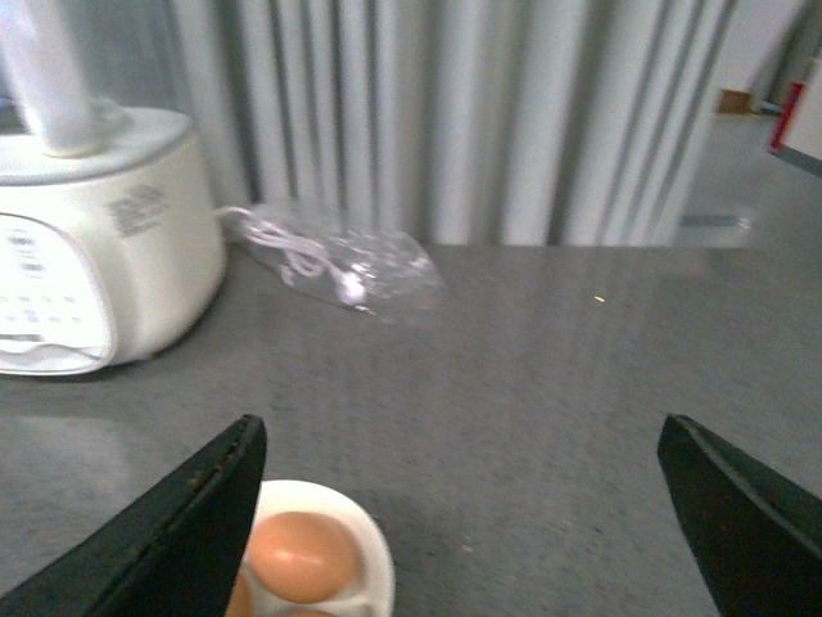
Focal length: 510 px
Where in 3D space is the egg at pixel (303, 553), relative to the camera? Use the camera axes x right, y up, z backward and give the answer in centimeters.
(-5.4, -11.8, -25.2)
